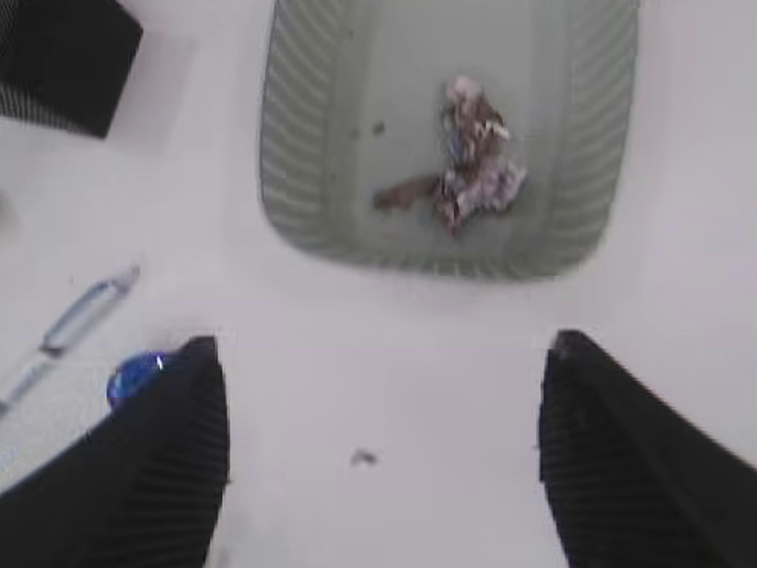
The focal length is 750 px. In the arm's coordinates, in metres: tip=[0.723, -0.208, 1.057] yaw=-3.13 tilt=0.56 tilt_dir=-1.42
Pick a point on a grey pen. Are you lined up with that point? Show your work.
Grey pen: pixel (98, 302)
Going straight down, the gripper lands at: (415, 309)
Offset right in the image ≈ -0.167 m
Offset up in the image ≈ 0.005 m
Image right, in the arm's axes = (cos(yaw), sin(yaw)) = (cos(-3.13), sin(-3.13)) = (-1.000, -0.012)
Image up, in the arm's axes = (-sin(yaw), cos(yaw)) = (0.012, -1.000)
Move = offset right · image right + offset up · image up = -0.167 · (-1.000, -0.012) + 0.005 · (0.012, -1.000) = (0.167, -0.003) m
Target = tip + move = (0.723, -0.208) + (0.167, -0.003) = (0.890, -0.211) m
Distance to move = √(0.167² + (-0.003)²) = 0.167 m
Lined up (within 0.02 m)? 0.167 ≥ 0.02, so no
